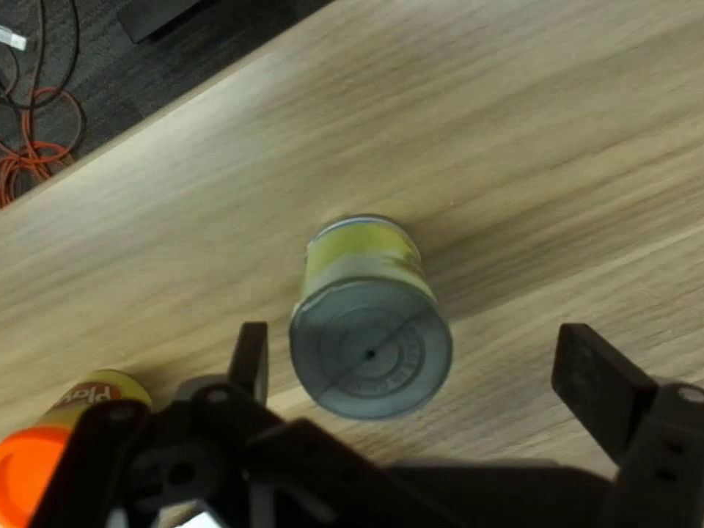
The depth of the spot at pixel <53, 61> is 118.6 cm.
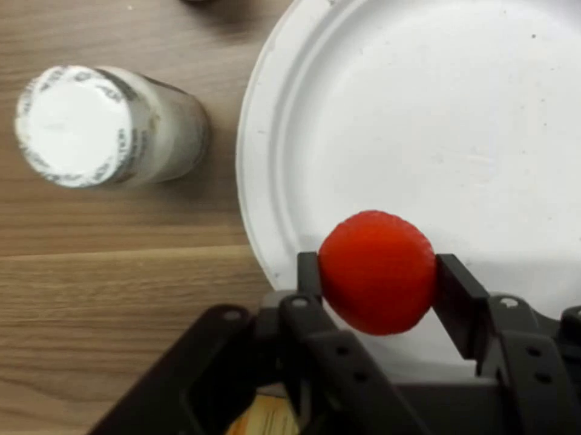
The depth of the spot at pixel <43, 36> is 22.4 cm.
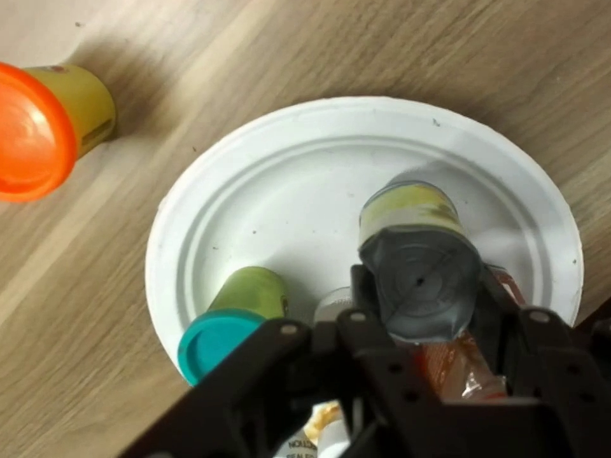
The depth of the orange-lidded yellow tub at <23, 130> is 17.8 cm.
